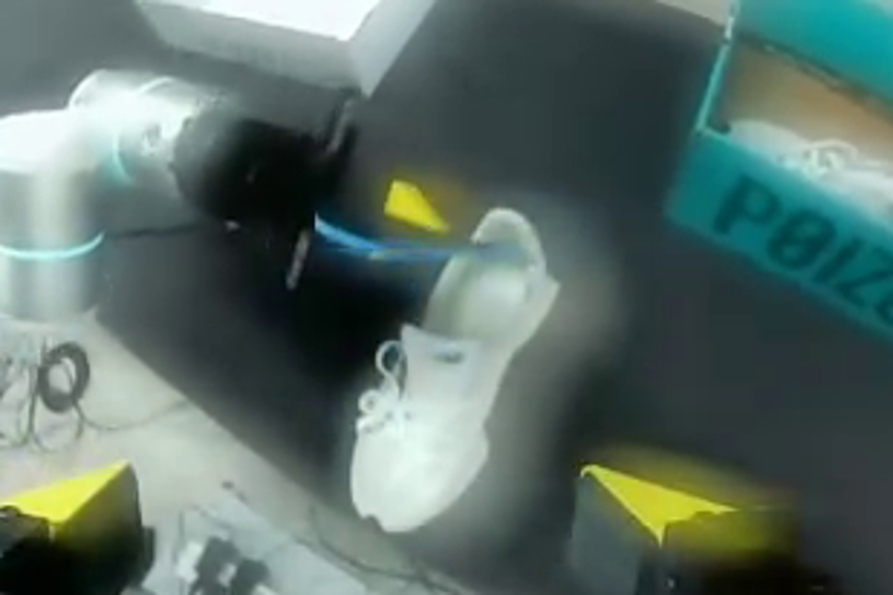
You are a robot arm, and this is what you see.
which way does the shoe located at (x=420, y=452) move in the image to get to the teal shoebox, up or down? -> Up
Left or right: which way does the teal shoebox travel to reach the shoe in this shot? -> Left
